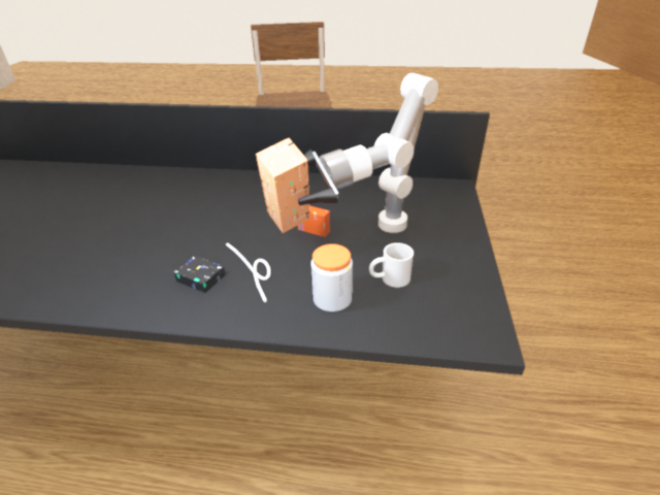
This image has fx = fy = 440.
Input: Checking: how far is the jar near 332,277 from the box near 200,273? Tell me briefly.
Output: Best guess: 33 centimetres.
Input: Work out how far pixel 382,232 is from pixel 220,218. Answer in a sentence.
Output: It's about 47 centimetres.
Input: Please determine how far apart pixel 302,188 and pixel 59,289 are. Answer in a sentence.
Output: That's roughly 64 centimetres.
Input: Range to the jar near 332,277? Tell me briefly.
Output: 90 centimetres.
Input: How far is pixel 220,218 from me, looking through this camera? Tell me briefly.
Output: Depth: 128 centimetres.
Input: Let me check the distance from pixel 385,147 to pixel 339,319. Answer in a sentence.
Output: It's about 38 centimetres.
Input: In terms of depth, which comes first from the camera: the box near 200,273 or pixel 382,232? Answer in a sentence.
Output: The box near 200,273 is the nearer one.
